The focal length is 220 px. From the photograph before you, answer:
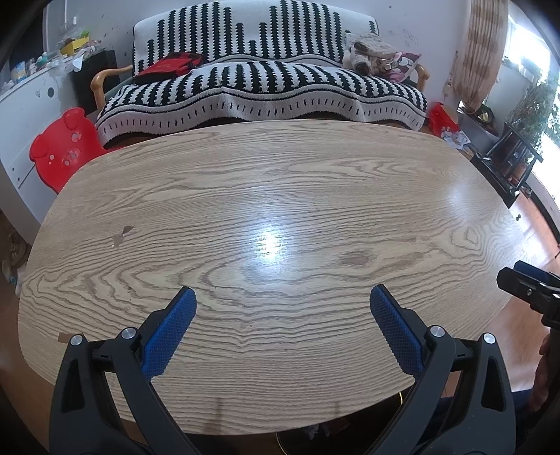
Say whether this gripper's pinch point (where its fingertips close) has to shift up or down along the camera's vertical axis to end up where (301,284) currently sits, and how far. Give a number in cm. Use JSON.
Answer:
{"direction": "down", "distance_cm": 2.5}

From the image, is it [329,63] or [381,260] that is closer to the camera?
[381,260]

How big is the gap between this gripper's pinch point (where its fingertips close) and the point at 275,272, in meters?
0.101

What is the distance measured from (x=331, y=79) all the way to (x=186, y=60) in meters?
0.727

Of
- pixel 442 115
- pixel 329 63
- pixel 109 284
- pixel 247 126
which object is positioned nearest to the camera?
pixel 109 284

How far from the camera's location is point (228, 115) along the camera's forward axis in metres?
0.727

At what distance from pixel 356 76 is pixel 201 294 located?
1.038m

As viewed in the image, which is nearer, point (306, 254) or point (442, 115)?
point (306, 254)

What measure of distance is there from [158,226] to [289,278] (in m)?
0.189

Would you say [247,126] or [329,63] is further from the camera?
[329,63]

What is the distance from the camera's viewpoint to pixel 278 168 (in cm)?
34.3

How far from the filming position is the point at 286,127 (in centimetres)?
43.9

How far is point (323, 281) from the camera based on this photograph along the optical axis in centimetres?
22.6

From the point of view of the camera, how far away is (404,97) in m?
0.785

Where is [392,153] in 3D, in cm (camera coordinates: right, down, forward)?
(24.7, -16.3, 40.7)

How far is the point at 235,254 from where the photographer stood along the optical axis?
242 millimetres

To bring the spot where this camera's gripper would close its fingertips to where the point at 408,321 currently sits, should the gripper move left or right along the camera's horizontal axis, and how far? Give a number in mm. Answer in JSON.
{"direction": "right", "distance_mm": 52}

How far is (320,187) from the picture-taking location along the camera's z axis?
0.320 meters

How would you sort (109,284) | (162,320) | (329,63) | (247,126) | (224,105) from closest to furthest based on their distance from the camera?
(162,320)
(109,284)
(247,126)
(224,105)
(329,63)

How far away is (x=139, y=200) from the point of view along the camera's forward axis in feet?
0.945

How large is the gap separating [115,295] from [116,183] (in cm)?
23.3

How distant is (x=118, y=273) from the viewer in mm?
212

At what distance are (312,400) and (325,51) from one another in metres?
1.492

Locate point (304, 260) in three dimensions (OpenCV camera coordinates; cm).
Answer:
(2.7, 3.8, 24.1)

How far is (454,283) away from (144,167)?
553 millimetres

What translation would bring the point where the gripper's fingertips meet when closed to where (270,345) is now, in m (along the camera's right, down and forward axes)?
(-0.009, 0.077, 0.051)

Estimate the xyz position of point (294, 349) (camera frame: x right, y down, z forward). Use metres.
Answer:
(0.013, 0.116, 0.180)
